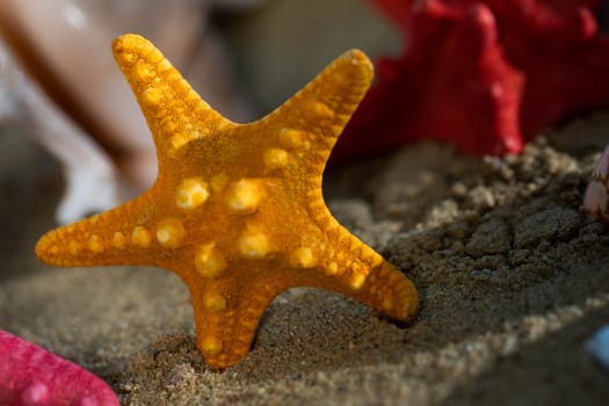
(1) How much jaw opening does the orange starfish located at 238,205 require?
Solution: I'd say 5.8 centimetres.
